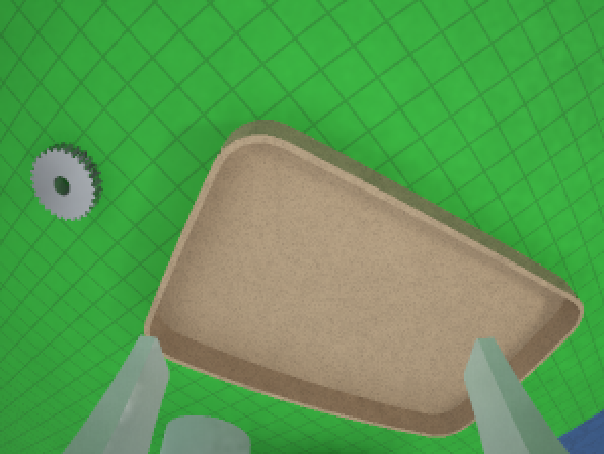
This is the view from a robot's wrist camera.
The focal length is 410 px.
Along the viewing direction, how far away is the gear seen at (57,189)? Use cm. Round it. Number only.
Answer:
22
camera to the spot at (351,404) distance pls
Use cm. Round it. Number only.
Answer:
32
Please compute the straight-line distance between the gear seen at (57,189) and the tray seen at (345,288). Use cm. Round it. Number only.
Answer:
19
